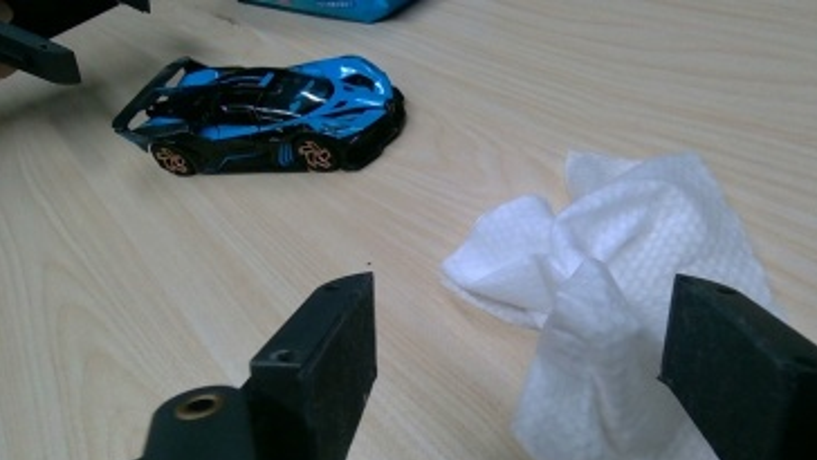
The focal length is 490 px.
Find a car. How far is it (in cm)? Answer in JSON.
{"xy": [310, 117], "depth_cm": 23.4}
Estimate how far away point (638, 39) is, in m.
0.261
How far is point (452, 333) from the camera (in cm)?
17.0
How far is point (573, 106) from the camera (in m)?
0.235
